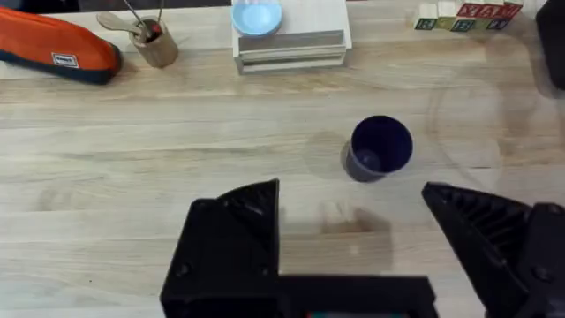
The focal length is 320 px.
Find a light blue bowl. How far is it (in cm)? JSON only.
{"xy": [256, 17], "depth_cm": 49.8}
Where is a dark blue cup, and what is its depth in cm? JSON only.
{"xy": [380, 146], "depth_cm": 47.4}
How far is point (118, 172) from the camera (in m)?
0.506
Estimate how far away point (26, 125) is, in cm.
53.2
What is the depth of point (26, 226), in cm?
48.7
